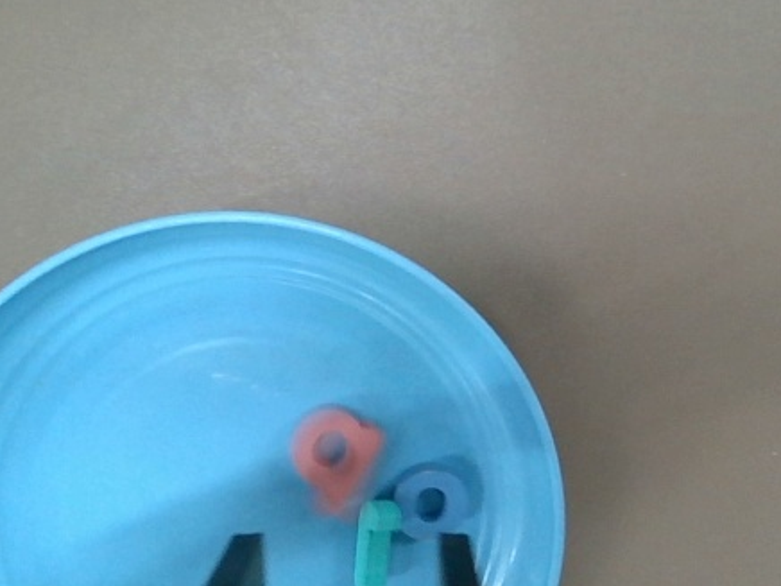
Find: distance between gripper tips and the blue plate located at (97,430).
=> about 10 centimetres
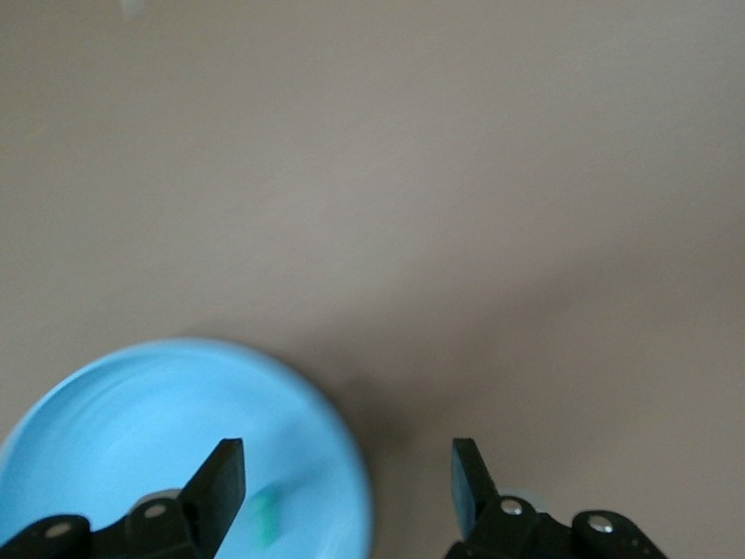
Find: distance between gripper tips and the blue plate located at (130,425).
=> about 15 centimetres
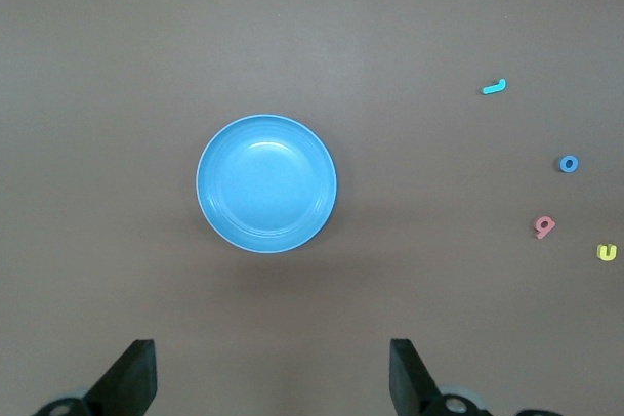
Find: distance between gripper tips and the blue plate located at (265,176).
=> about 42 centimetres
